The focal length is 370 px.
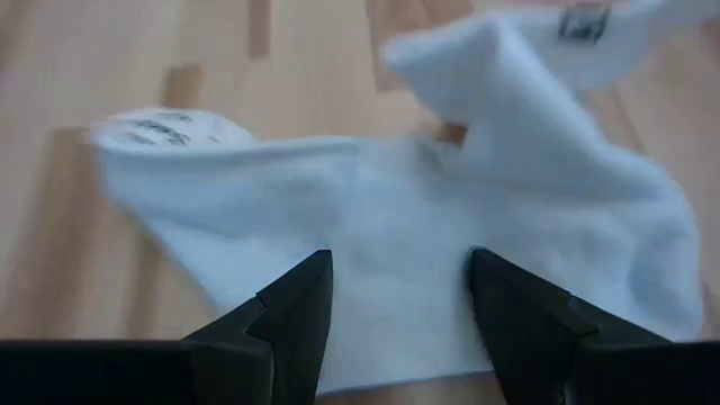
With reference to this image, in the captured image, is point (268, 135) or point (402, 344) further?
point (268, 135)

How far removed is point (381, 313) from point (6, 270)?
4.98 inches

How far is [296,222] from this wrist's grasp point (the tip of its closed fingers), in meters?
0.035

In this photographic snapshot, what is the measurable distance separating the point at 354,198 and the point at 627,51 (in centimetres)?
8.5

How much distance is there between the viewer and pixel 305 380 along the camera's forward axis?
0.259 feet

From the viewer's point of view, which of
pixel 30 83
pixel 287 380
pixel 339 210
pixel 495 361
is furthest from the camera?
pixel 30 83

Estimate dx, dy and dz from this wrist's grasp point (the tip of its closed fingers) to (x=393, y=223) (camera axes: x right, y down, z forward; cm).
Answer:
(-0.2, -1.2, 0.5)

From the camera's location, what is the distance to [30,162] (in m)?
0.139

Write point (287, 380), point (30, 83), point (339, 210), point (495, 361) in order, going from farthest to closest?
point (30, 83)
point (339, 210)
point (495, 361)
point (287, 380)

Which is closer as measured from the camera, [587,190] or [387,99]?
[587,190]

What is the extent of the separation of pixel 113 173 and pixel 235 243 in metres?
0.043

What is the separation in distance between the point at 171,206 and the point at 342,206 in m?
0.054

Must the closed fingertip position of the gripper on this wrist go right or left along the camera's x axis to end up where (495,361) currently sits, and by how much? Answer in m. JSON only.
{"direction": "right", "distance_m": 0.022}

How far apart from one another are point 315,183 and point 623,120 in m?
0.112

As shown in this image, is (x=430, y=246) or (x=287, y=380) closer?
(x=287, y=380)

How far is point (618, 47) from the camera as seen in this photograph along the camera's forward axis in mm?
95

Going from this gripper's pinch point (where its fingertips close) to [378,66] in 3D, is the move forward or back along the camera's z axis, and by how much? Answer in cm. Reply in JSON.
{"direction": "forward", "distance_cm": 3.9}

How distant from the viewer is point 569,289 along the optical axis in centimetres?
10.1

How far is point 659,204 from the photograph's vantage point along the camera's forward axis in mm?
101

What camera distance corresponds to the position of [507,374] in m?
0.083

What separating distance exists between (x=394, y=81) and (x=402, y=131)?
2.4cm

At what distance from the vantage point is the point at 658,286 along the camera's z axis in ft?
0.323

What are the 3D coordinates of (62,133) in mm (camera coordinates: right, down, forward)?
(-121, -28, 144)

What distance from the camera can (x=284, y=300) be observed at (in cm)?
7.2

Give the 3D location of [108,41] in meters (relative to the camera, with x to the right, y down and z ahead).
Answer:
(-0.117, -0.074, 0.165)

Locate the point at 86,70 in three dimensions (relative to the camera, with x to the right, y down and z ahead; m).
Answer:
(-0.122, -0.058, 0.158)

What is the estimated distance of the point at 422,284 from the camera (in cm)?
10.9
